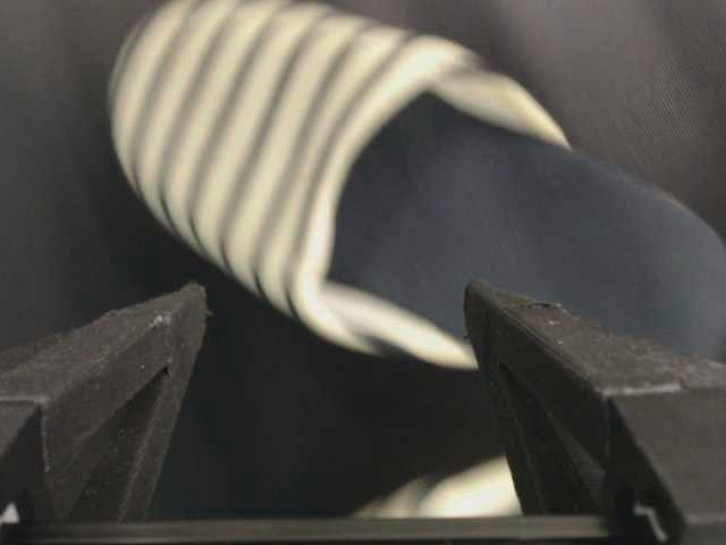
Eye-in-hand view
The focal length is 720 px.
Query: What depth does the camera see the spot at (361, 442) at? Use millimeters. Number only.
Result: 293
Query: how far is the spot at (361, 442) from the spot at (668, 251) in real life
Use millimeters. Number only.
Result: 137
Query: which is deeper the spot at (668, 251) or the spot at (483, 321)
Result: spot at (668, 251)
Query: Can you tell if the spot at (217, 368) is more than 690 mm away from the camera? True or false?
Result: false
